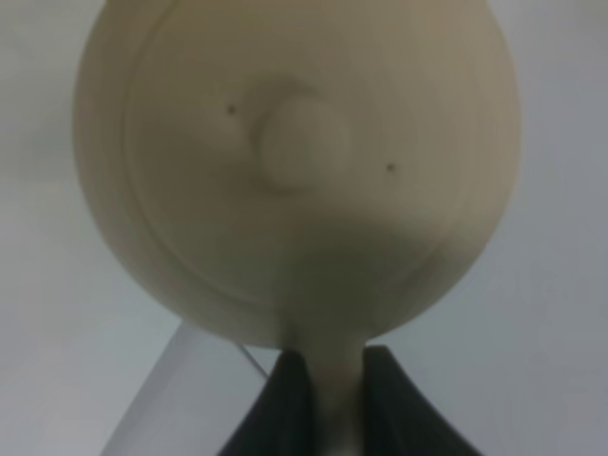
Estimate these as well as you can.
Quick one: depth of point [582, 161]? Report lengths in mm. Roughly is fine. Approximately 257 mm.
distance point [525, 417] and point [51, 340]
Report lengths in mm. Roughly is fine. Approximately 249 mm.
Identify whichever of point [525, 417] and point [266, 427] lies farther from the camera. Point [525, 417].
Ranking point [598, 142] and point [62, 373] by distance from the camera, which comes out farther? Point [62, 373].
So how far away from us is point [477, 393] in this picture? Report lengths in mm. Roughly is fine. Approximately 308 mm.
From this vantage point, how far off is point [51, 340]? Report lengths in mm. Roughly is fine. Approximately 295 mm.
